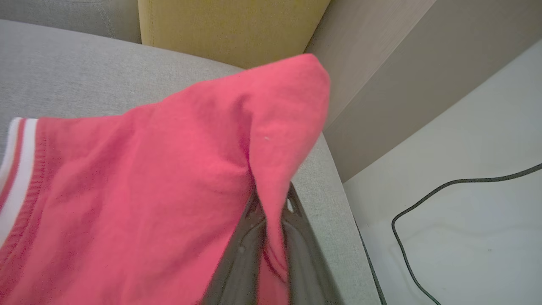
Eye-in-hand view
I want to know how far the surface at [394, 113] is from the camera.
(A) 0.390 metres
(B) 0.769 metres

A

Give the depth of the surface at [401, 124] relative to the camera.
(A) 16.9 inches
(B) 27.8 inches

A

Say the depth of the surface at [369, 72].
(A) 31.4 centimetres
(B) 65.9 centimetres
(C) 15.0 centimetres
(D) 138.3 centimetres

A

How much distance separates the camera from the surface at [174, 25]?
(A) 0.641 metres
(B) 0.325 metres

B

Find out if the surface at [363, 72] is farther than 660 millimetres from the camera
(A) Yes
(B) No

B

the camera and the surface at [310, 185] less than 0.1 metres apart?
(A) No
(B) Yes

A

